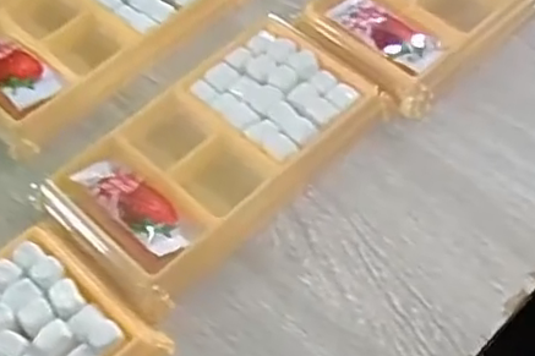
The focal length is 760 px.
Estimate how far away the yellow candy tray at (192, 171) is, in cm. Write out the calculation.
Edges: (88, 263), (321, 49)
Physical span ≈ 13.0 cm
Span in pixels = √((321 − 88)² + (263 − 49)²) = 316 px
Distance = focal length × physical span / span in pixels = 760 × 13.0 / 316 = 31.3 cm
